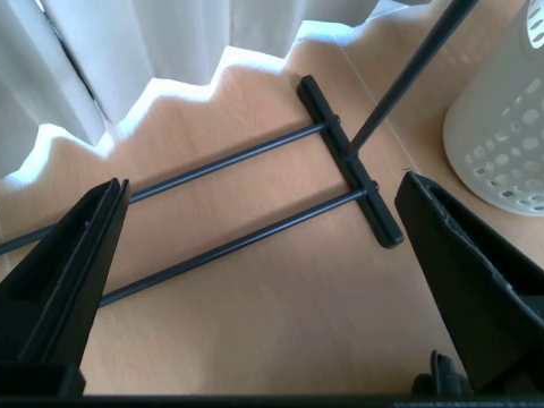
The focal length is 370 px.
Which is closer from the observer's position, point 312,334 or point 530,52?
point 530,52

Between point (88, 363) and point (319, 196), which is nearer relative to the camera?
point (88, 363)

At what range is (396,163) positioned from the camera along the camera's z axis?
2.667ft

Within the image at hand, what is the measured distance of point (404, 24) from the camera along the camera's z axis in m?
0.942

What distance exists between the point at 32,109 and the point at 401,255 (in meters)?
0.739

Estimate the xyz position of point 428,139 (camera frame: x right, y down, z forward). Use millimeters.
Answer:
(335, -139, 841)

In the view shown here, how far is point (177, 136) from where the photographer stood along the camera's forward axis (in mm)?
773

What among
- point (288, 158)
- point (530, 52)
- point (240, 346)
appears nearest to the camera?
point (530, 52)

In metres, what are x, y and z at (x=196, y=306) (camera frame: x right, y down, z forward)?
(-0.139, 0.187, 0.673)

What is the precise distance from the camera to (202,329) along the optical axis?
0.662m

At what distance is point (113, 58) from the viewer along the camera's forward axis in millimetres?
608

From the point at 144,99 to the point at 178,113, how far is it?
0.083 m

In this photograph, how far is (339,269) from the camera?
2.383ft

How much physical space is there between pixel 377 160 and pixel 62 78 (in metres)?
0.610

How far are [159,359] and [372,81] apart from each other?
2.416ft

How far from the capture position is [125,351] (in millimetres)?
633

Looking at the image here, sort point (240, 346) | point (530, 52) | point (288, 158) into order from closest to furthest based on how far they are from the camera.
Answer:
point (530, 52) < point (240, 346) < point (288, 158)

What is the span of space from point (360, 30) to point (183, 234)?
2.124 ft

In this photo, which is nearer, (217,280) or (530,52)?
(530,52)

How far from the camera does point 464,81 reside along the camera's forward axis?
2.966 feet

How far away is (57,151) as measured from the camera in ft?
2.389

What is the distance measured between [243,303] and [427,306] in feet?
1.127

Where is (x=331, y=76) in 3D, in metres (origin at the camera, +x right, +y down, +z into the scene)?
(0.132, -0.291, 0.866)
